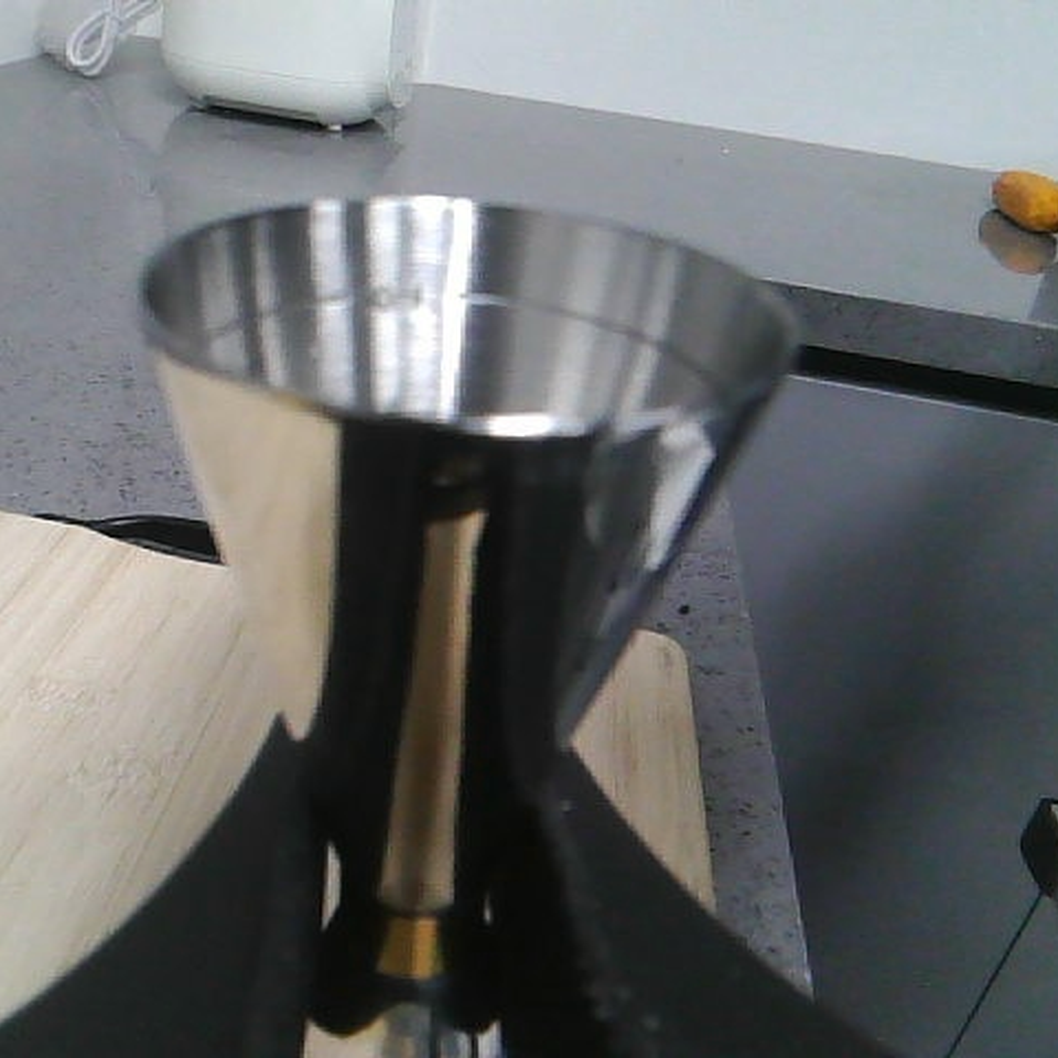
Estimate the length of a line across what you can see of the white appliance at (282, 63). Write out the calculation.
Actual size ≈ 21.5 cm
Edge pixels: (166, 63), (413, 63)
Size in pixels = 413 − 166 = 247 px
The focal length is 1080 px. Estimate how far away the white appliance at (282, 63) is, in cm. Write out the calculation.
Distance from the camera = focal length × actual size / size in pixels = 1080 × 21.5 / 247 = 94.0 cm
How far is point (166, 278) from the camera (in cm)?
9.3
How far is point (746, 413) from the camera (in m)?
0.077
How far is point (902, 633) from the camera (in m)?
0.803
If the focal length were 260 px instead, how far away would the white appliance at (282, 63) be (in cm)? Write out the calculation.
Distance from the camera = focal length × actual size / size in pixels = 260 × 21.5 / 247 = 22.6 cm
